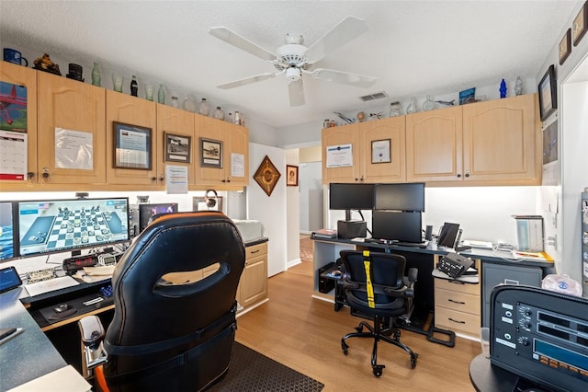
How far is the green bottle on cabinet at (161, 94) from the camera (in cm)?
260.9
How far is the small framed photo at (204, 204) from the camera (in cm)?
317.8
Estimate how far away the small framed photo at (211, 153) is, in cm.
297.1
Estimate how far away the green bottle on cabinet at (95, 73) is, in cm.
214.8
